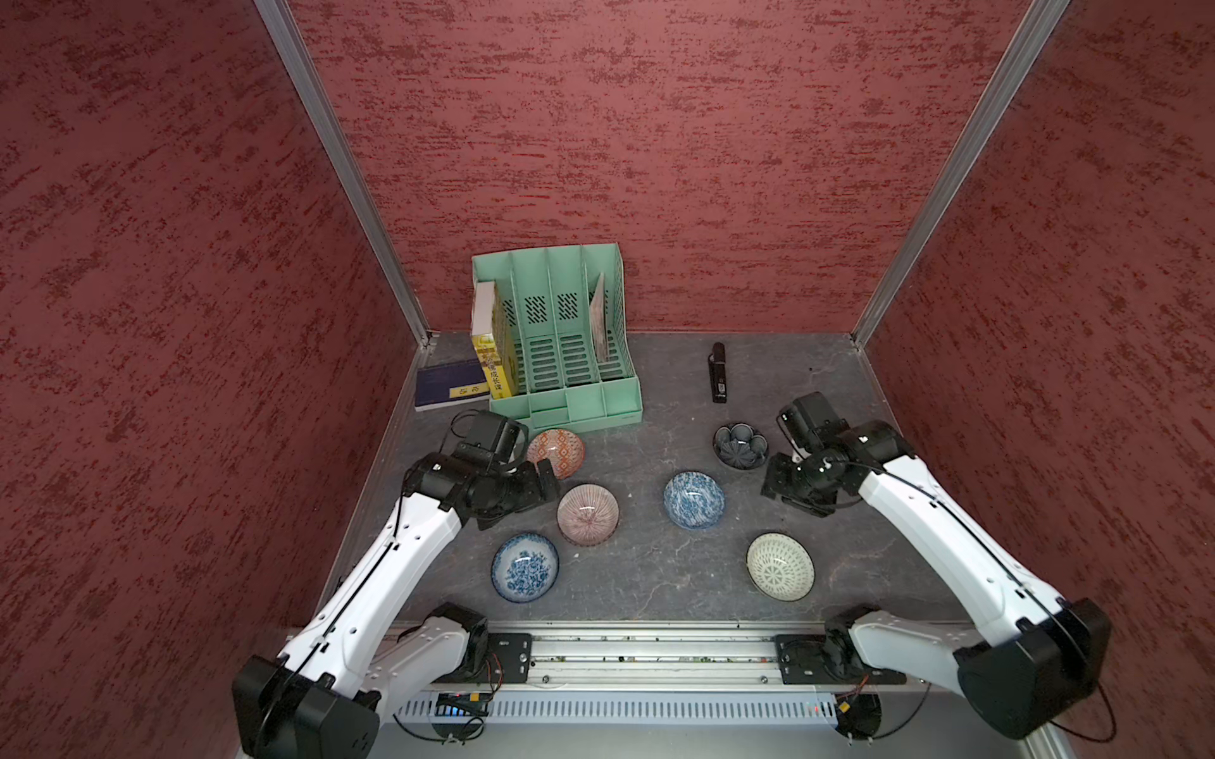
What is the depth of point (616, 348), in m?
1.20
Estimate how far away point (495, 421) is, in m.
0.60
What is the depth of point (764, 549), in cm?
84.9
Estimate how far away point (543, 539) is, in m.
0.83
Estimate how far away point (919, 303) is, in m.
1.04
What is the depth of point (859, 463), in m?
0.52
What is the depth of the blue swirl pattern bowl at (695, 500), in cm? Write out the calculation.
Opposite edges: (695, 472), (695, 529)
True size: about 10.9 cm
Size in pixels = 529 - 472 = 57 px
Focal length: about 460 px
Distance from the camera = focal length * true size / size in pixels = 460 * 10.9 / 57 = 88.0 cm
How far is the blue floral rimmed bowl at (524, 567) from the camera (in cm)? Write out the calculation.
Opposite edges: (490, 567), (559, 567)
True size: about 12.2 cm
Size in pixels = 559 - 490 = 69 px
Distance from the camera = focal length * true size / size in pixels = 460 * 12.2 / 69 = 81.3 cm
